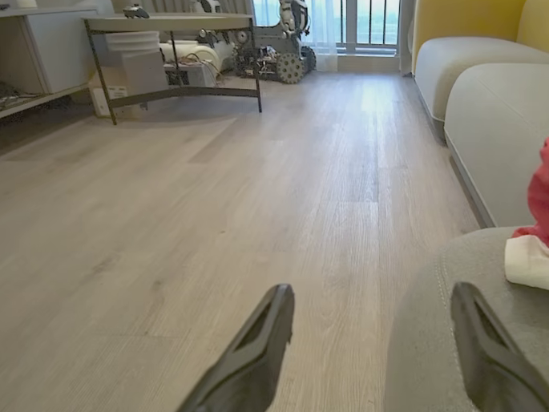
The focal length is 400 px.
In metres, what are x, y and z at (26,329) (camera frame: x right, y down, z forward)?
(-0.468, 0.242, 0.872)

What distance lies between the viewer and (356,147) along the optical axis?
1.667 m

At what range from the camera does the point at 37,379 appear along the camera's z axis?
29.44 inches

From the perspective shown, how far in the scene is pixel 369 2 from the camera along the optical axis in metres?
3.424

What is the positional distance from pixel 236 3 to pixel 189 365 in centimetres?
327.8

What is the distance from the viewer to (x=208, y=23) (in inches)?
76.37

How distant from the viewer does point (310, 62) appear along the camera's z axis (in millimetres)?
3376

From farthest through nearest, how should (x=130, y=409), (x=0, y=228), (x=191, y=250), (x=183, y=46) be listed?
1. (x=183, y=46)
2. (x=0, y=228)
3. (x=191, y=250)
4. (x=130, y=409)

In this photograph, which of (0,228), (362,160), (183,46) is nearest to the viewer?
(0,228)

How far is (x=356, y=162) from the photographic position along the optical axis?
1527 mm

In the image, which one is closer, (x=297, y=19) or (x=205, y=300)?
(x=205, y=300)

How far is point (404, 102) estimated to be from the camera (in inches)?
91.85

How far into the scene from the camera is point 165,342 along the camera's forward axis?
2.580 feet

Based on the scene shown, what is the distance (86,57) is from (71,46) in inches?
3.57

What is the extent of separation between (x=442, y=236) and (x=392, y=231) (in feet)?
0.446

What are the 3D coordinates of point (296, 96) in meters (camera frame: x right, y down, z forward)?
(0.152, -0.699, 2.643)

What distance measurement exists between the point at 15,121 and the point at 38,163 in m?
0.819

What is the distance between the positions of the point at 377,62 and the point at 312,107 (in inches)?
52.71

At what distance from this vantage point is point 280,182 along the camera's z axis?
55.53 inches

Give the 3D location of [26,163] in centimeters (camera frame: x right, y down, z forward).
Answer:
(-93.2, -15.6, 178.6)

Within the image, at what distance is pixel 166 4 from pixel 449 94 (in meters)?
2.612

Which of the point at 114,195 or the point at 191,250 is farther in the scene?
the point at 114,195

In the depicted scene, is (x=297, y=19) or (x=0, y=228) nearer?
(x=0, y=228)
